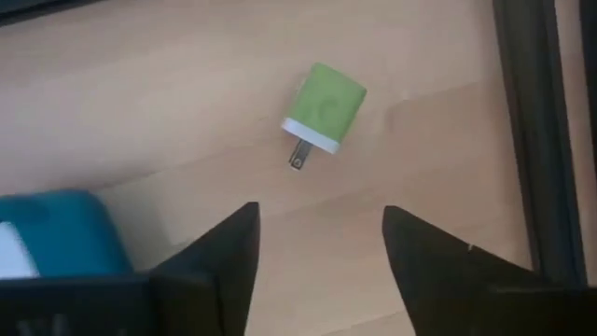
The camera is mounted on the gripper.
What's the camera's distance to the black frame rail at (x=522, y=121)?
around 18.8 centimeters
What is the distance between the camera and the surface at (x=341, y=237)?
around 20.4 centimeters
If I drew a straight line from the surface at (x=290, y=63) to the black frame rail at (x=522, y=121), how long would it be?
around 15.0 centimeters
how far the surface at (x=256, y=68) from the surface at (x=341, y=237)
around 12.2 centimeters
